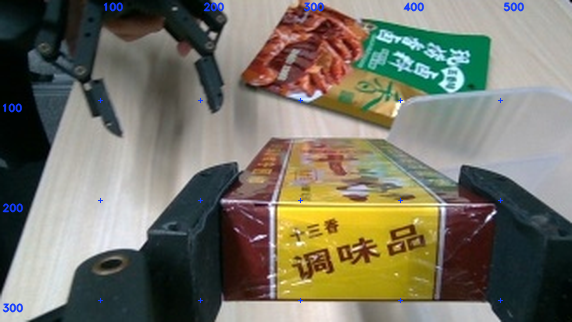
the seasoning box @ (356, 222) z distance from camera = 7.4 cm
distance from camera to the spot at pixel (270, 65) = 38.1 cm
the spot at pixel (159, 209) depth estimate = 29.1 cm
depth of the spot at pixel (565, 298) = 6.3 cm
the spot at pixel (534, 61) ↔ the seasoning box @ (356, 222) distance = 44.8 cm
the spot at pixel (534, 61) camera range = 41.0 cm
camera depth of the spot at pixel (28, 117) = 47.1 cm
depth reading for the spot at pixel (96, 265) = 6.6 cm
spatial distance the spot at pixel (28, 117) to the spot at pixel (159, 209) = 29.2 cm
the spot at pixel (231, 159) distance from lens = 32.0 cm
